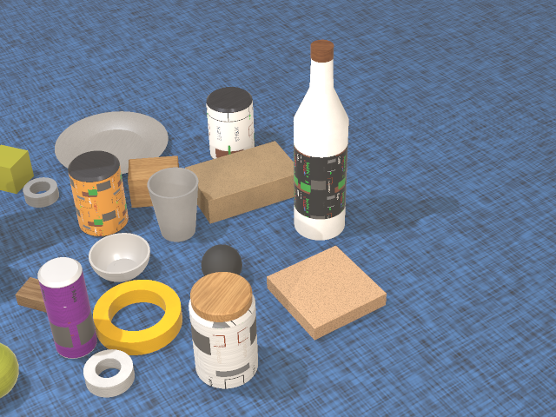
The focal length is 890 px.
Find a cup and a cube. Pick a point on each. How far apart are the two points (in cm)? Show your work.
Cup: at (177, 208), depth ≈ 126.5 cm
Cube: at (14, 168), depth ≈ 139.0 cm
Gap across the image ≈ 27.6 cm
Depth gap = 139.0 - 126.5 = 12.5 cm
Distance = sqrt(gap across the image^2 + depth gap^2) = sqrt(27.6^2 + 12.5^2) = 30.3 cm
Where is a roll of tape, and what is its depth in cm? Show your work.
Pixel: (39, 187)
Opposite edges: (24, 196), (57, 188)
Size in the image = sqrt((57 - 24)^2 + (196 - 188)^2) = 34 px
Actual size ≈ 5.1 cm
Depth = focal length * actual size / size in the image = 890 * 5.1 / 34 = 133.5 cm
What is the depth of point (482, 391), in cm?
108.9
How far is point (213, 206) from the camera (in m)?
1.327
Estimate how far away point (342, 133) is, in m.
1.207
